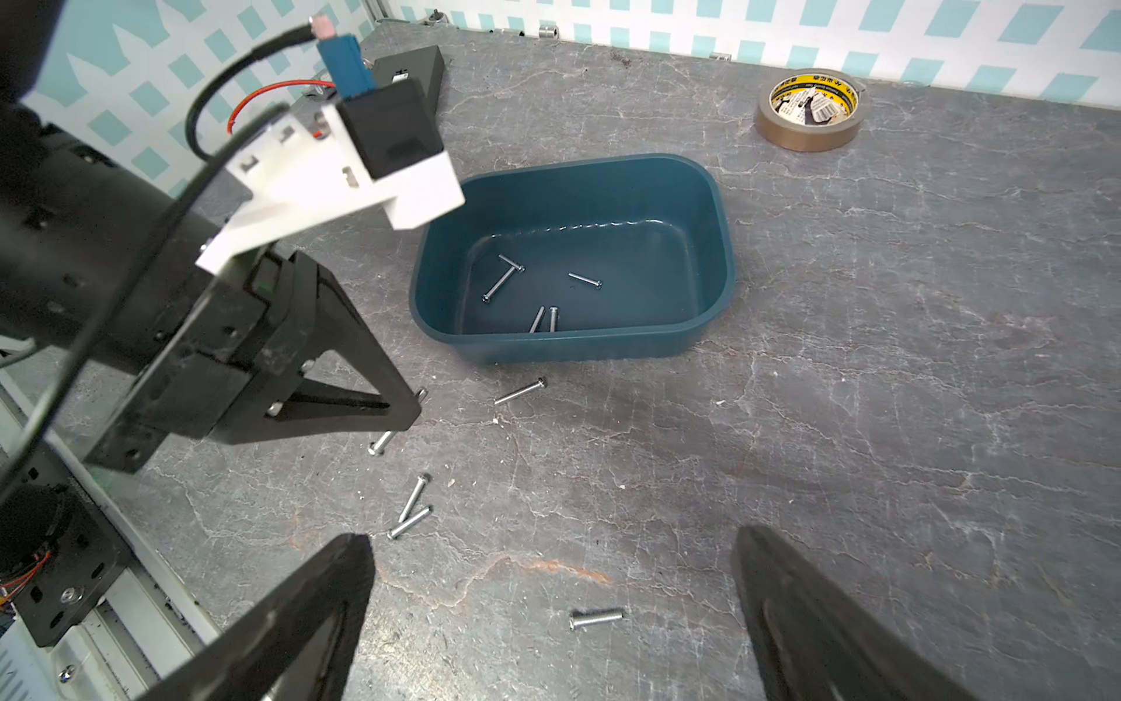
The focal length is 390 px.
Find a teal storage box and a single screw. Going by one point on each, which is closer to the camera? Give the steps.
Teal storage box: at (722, 243), depth ~ 28.6 cm
Single screw: at (596, 617), depth ~ 25.0 cm
Comparison: 25.0 < 28.6
Answer: single screw
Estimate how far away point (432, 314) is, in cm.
33.3
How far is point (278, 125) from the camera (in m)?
0.125
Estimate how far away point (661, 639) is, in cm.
24.1
